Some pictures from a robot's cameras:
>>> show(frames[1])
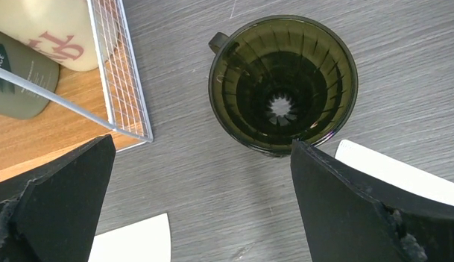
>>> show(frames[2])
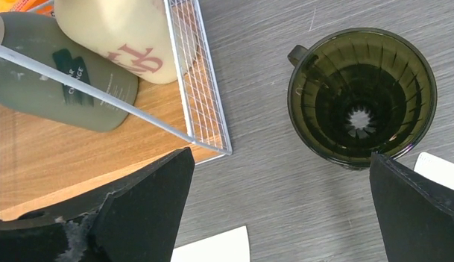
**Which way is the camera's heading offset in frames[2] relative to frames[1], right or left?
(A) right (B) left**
(B) left

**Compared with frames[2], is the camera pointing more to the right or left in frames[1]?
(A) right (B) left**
(A) right

